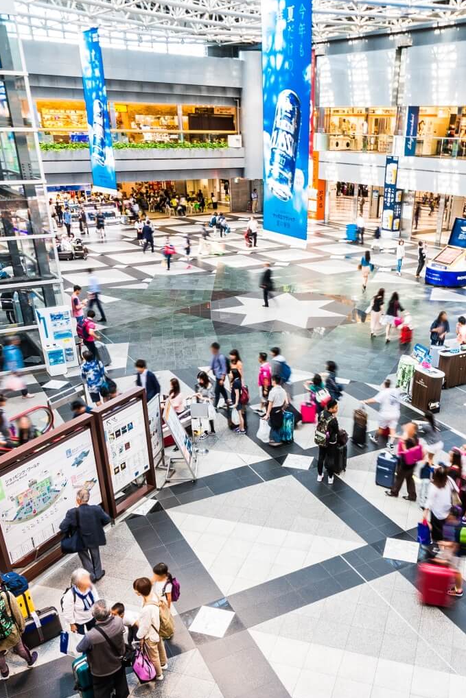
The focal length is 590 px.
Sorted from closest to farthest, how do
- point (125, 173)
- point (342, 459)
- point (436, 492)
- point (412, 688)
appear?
1. point (412, 688)
2. point (436, 492)
3. point (342, 459)
4. point (125, 173)

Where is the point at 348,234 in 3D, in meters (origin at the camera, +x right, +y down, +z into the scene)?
(6.84, -6.39, 35.41)

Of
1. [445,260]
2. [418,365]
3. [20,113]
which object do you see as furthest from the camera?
[445,260]

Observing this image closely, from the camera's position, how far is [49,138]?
149 ft

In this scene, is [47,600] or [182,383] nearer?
[47,600]

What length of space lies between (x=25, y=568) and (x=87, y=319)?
1153 cm

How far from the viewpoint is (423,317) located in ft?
66.8

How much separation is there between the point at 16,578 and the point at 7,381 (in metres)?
8.30

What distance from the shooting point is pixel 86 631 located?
6216mm

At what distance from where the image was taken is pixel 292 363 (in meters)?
16.3

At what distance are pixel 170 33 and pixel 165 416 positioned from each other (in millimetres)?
45747

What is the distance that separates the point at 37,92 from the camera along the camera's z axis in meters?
42.5

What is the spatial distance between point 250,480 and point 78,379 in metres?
7.04

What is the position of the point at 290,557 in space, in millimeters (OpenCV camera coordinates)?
(855, 3128, 8434)

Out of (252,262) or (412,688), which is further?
(252,262)

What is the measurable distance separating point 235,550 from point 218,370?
5109 mm

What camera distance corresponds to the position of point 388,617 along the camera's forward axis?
23.3ft

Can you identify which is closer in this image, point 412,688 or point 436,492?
point 412,688

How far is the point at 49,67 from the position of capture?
41.8 metres

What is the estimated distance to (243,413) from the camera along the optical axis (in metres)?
13.1

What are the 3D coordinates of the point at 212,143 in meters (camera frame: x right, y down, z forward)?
(-1.21, -14.59, 47.47)

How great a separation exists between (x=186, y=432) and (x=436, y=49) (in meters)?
29.0

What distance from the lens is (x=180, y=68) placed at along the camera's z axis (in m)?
45.6
